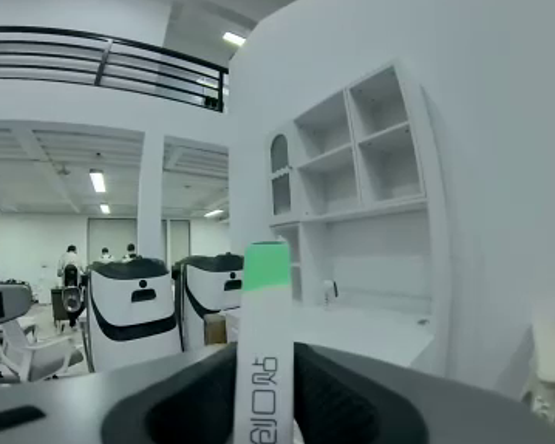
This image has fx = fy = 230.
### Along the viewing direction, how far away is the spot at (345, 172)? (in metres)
1.41

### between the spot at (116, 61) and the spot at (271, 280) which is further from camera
spot at (116, 61)

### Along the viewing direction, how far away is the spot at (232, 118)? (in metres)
2.81

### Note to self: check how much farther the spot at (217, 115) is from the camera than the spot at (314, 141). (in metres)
1.23

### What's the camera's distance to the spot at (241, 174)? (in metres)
2.51

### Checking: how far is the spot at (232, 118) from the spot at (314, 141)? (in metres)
1.71

